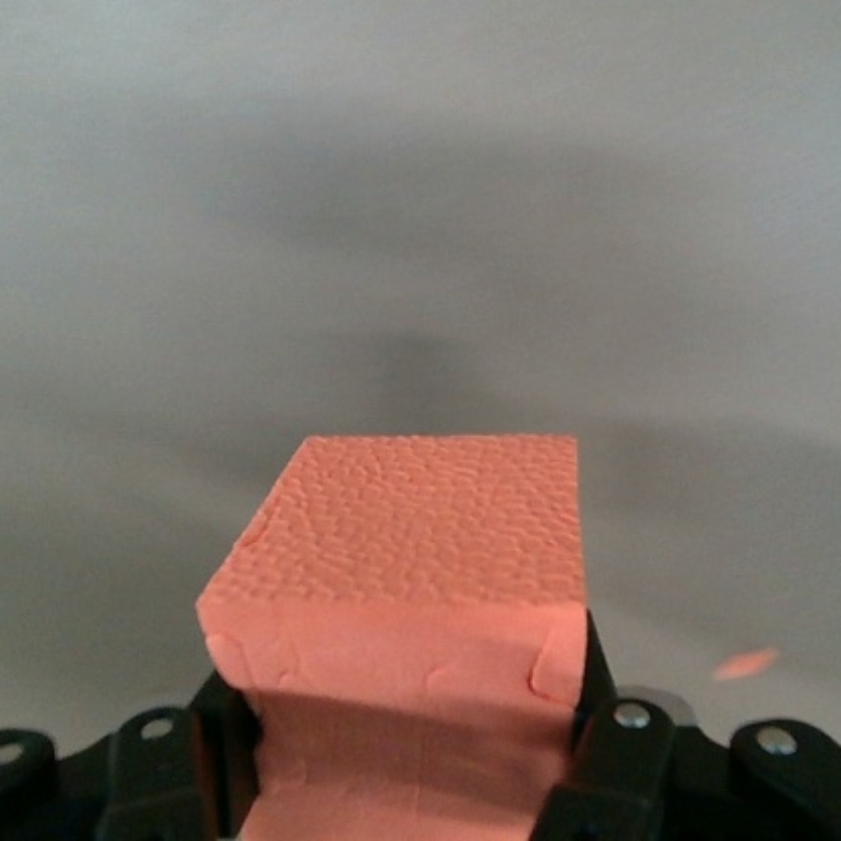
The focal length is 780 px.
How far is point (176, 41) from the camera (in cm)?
27.2
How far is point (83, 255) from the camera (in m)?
0.302
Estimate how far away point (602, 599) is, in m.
0.279
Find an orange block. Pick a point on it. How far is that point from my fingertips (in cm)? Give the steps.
Where the fingertips would meet: pixel (421, 644), depth ≈ 16.4 cm
Orange block: pixel (394, 610), depth ≈ 12.5 cm
Ahead = object depth - fingertip depth = 12.5 - 16.4 = -3.9 cm
Right of the fingertips ≈ -0.2 cm
Down from the fingertips ≈ -2.0 cm
Distance = sqrt(ahead^2 + right^2 + down^2) = sqrt((-3.9)^2 + (-0.2)^2 + (-2.0)^2) = 4.4 cm
